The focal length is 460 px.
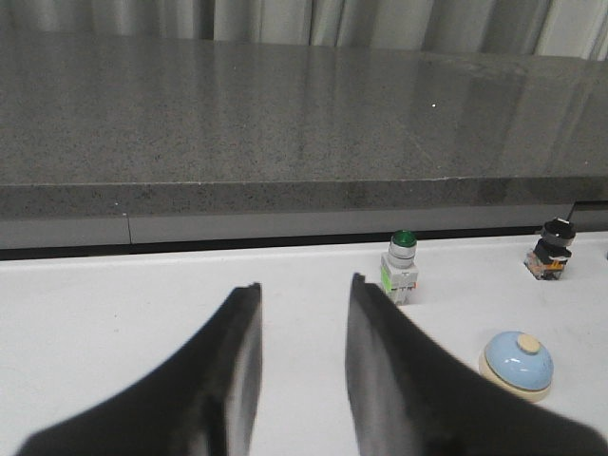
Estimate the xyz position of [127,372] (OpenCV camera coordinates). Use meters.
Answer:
(-0.155, 0.145, 0.410)

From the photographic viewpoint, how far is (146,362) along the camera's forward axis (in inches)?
16.57

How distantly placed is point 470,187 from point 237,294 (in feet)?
1.690

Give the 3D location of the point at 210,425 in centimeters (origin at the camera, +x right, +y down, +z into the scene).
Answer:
(-1.4, 3.1, 6.7)

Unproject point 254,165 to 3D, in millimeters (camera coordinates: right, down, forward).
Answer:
(-60, -49, 552)

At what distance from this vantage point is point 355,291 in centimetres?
11.5

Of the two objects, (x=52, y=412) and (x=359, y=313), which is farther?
(x=52, y=412)

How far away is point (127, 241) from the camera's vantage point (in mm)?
543

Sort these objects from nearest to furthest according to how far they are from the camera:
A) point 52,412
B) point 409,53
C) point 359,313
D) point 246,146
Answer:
point 359,313, point 52,412, point 246,146, point 409,53

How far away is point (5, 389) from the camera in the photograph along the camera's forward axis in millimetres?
386

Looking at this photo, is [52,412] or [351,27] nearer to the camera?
[52,412]

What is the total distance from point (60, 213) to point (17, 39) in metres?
0.598

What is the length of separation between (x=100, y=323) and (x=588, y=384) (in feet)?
1.529

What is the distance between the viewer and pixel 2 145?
0.536 metres

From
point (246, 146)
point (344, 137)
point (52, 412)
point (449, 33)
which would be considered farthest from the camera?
point (449, 33)

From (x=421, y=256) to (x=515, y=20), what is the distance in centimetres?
92.3

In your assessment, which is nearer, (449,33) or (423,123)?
(423,123)

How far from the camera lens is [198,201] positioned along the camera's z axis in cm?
51.7

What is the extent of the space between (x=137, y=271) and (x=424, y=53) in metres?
0.859

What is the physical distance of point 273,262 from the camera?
0.554 metres

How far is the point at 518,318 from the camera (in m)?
0.506

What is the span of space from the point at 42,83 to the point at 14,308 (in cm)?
40.0

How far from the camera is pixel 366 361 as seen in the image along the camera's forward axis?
9.8 cm
